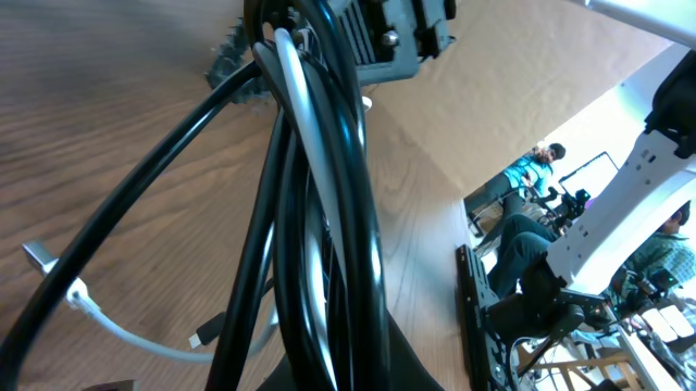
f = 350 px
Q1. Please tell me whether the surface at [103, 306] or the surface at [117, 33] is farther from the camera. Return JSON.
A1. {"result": "surface at [117, 33]"}

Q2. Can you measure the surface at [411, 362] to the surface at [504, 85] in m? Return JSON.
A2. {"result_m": 0.965}

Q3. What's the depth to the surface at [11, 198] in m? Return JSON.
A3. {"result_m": 0.203}

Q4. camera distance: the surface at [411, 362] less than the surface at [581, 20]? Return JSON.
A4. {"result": true}

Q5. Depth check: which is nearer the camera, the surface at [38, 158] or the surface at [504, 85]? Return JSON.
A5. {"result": "surface at [38, 158]"}

